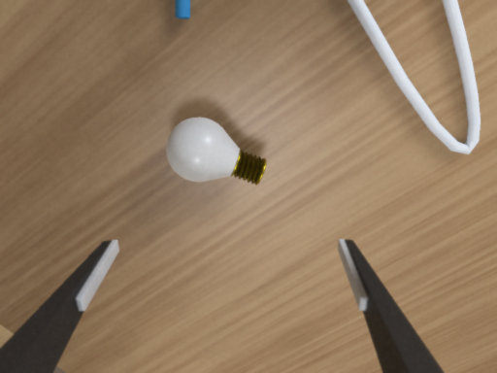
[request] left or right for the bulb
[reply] left
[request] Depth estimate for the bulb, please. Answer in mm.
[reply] 202 millimetres
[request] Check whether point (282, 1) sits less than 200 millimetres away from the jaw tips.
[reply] yes
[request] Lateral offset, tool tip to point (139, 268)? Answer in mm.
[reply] left: 72 millimetres
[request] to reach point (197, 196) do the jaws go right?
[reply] no
